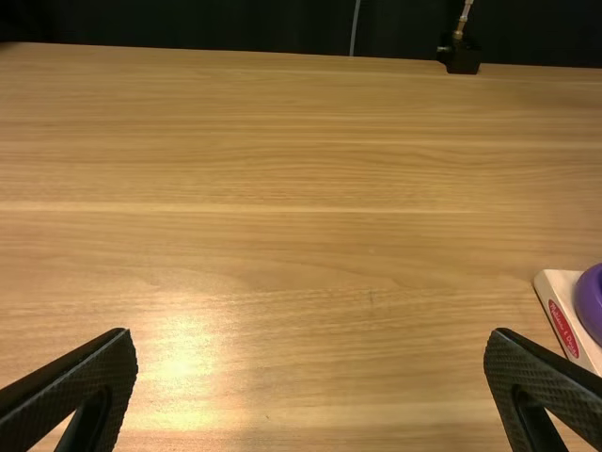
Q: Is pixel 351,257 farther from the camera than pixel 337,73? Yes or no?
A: No
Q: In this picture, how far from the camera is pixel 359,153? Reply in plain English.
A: In camera coordinates, pixel 359,153 has a depth of 37.7 cm.
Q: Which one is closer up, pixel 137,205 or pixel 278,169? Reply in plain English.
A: Comparing pixel 137,205 and pixel 278,169, the smaller distance from the camera belongs to pixel 137,205.
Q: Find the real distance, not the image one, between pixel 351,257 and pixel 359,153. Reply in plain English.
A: Taking depth into account, pixel 351,257 and pixel 359,153 are 14.2 cm apart.
